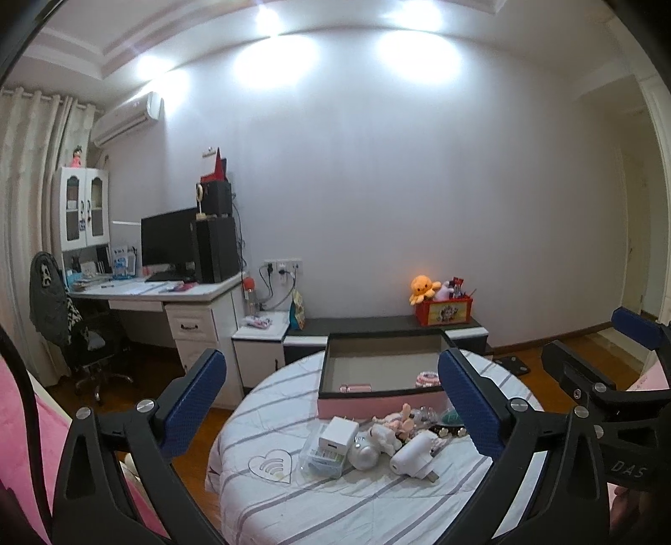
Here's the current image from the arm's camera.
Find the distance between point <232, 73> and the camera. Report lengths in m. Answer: approximately 1.389 m
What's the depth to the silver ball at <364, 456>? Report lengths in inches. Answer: approximately 10.5 in
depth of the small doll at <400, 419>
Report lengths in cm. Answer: approximately 31.0 cm
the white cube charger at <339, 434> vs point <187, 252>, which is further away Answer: point <187, 252>
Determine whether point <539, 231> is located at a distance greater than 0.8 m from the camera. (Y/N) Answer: Y
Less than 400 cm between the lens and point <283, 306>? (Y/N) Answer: Y
